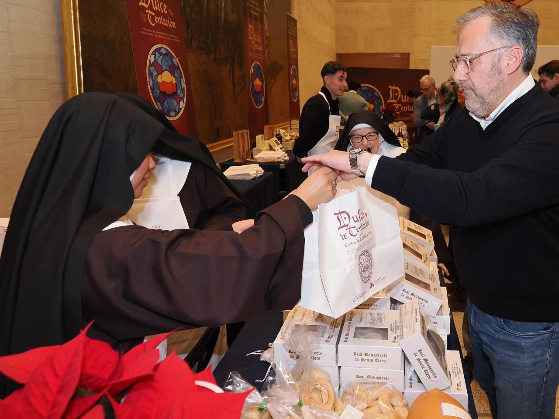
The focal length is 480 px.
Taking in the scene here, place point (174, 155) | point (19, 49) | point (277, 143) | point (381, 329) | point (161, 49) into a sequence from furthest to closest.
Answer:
1. point (277, 143)
2. point (161, 49)
3. point (19, 49)
4. point (174, 155)
5. point (381, 329)

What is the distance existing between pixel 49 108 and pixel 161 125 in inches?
83.4

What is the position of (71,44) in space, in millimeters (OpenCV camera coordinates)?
(-1318, -1049, 3165)

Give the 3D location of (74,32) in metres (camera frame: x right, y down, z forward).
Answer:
(-1.30, -1.13, 3.16)

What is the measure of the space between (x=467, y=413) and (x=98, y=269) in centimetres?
103

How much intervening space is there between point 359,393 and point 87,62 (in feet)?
9.35

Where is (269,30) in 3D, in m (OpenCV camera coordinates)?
(-0.17, -3.05, 8.20)

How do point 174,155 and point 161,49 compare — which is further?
point 161,49

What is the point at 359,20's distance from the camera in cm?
1523

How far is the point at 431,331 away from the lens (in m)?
1.56

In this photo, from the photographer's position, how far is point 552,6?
14.6 metres

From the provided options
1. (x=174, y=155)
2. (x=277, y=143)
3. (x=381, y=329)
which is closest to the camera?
(x=381, y=329)

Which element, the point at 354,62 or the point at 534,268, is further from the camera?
the point at 354,62

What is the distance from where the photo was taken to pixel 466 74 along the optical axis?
5.13 feet

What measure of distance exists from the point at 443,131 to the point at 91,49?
2466mm

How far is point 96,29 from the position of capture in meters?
3.37

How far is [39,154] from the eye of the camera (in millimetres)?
1253

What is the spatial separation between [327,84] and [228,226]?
3.89 m

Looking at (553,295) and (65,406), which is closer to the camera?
(65,406)

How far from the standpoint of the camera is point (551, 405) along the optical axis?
166 cm

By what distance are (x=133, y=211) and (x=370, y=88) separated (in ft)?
38.4

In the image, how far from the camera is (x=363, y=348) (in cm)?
142

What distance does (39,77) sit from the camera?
9.95ft
